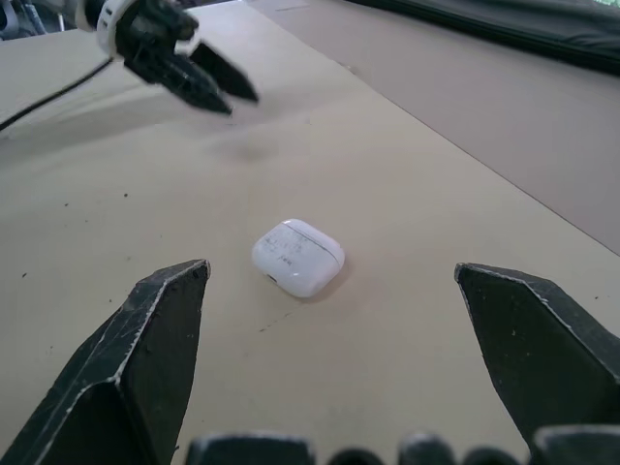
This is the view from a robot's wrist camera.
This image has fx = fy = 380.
The spot at pixel (150, 35) has a depth from the camera of eleven inches.
The distance between the lens and the spot at pixel (170, 430) is three inches.
The distance from the camera to the spot at pixel (306, 160) is twelve inches.
The estimated depth of the spot at pixel (124, 41) from the camera is eleven inches.
Behind the spot at pixel (591, 323), at a greater camera distance, sits the spot at pixel (306, 213), by eight inches.
